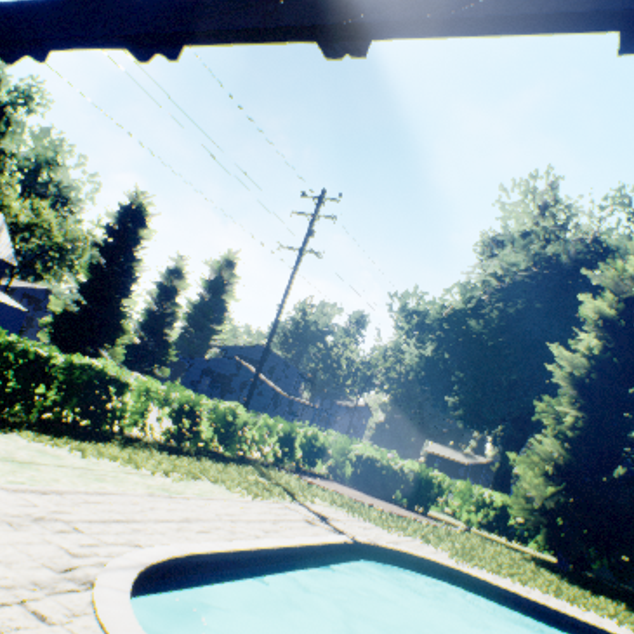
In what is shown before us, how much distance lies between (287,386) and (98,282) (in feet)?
112

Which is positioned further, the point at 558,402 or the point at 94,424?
the point at 558,402

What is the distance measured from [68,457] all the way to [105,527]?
428 cm

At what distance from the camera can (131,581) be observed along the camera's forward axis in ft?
18.2

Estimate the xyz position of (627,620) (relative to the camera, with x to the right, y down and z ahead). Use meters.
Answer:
(7.40, 7.22, 12.46)

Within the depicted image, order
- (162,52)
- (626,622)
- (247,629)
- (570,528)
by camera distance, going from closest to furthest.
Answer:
(162,52)
(247,629)
(626,622)
(570,528)

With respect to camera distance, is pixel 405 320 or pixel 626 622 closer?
pixel 626 622

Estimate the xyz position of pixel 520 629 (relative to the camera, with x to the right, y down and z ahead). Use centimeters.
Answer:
(435, 666, 1135)

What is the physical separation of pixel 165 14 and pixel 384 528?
48.7 feet

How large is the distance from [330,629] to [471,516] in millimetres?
13445

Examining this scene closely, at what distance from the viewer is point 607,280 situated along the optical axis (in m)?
20.6

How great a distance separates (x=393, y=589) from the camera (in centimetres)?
1218

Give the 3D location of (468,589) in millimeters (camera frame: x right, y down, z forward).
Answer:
(3418, 6115, 12052)

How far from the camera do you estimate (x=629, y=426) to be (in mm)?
18633

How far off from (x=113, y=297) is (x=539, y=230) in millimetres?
32813

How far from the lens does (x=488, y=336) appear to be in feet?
118

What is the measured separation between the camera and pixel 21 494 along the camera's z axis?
297 inches

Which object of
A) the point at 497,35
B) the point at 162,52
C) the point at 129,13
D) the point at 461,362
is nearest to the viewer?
the point at 497,35

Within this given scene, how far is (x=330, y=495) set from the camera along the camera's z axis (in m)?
17.4

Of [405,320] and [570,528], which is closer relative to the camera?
[570,528]

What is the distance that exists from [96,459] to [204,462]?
15.9 ft

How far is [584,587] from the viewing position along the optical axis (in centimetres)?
1558

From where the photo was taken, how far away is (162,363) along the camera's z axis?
6430 centimetres
